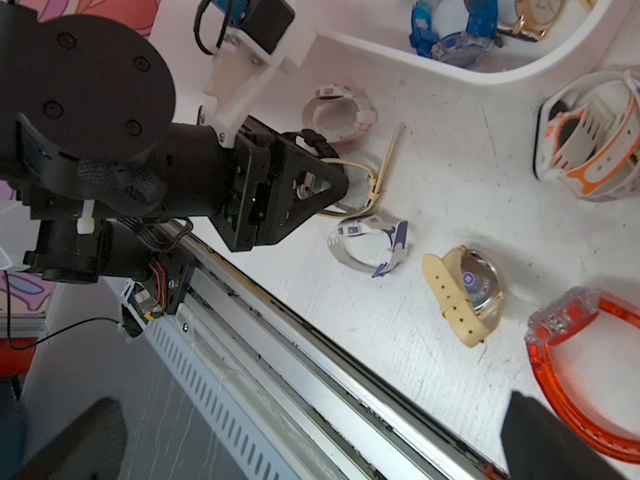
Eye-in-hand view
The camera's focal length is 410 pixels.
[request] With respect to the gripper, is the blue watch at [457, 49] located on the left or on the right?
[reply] right
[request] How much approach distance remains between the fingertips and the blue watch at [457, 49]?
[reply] ~22.9 cm
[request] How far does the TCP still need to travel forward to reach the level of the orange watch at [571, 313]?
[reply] ~9.5 cm
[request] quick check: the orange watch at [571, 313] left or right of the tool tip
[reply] right
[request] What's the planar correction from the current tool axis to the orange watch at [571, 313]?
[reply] right by 12.2 cm; down by 5.6 cm
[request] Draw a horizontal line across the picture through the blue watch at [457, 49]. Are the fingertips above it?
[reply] no
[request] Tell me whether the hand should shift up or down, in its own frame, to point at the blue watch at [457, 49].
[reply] up
